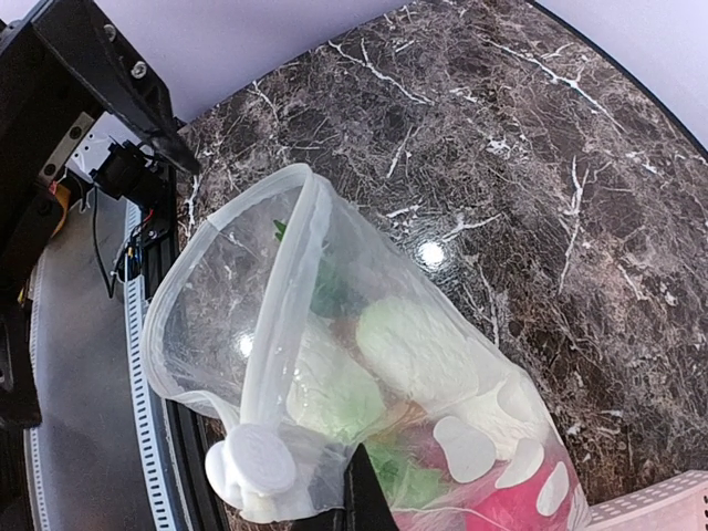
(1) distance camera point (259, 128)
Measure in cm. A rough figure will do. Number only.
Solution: 58
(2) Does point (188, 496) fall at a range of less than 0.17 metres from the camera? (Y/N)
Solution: N
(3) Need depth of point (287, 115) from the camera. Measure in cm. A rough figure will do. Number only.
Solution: 57
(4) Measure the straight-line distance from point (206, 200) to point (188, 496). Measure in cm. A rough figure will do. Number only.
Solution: 42
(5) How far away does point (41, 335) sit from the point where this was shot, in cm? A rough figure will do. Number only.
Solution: 62
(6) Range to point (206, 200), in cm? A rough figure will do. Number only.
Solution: 56
